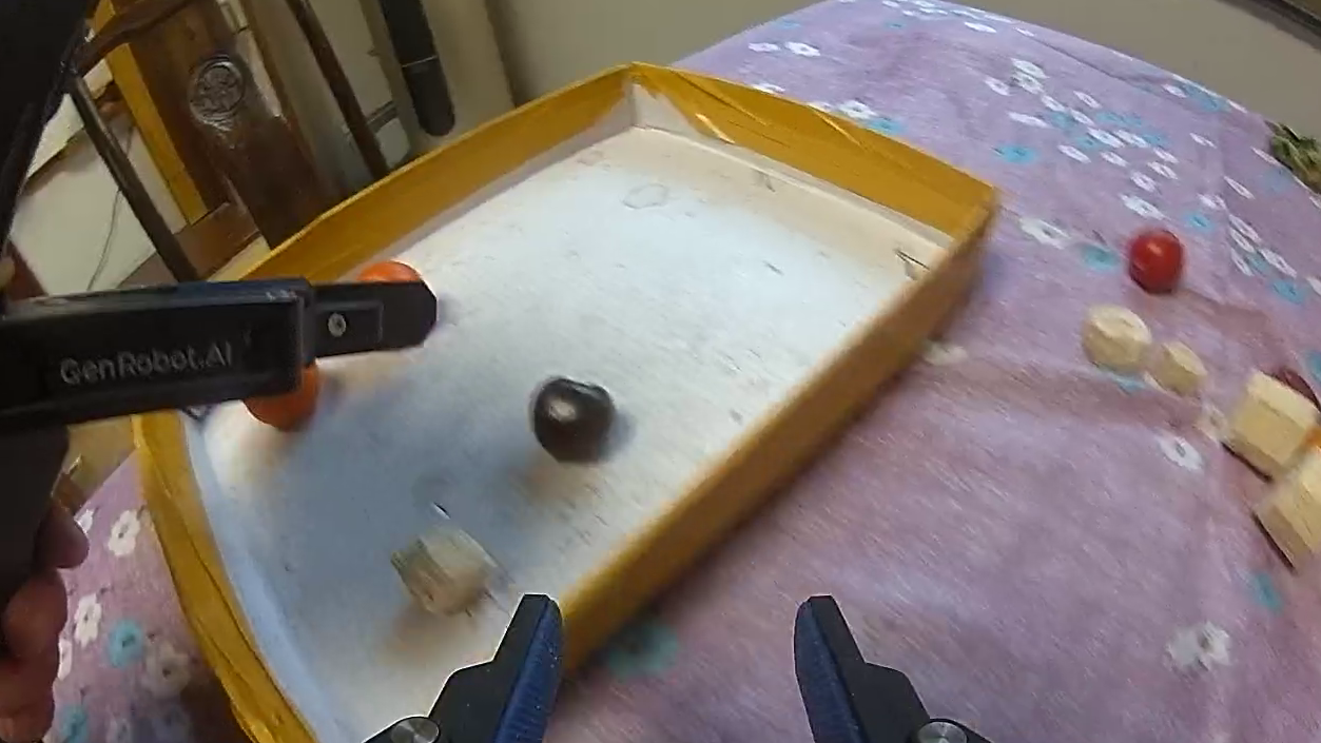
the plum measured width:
27 mm
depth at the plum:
203 mm
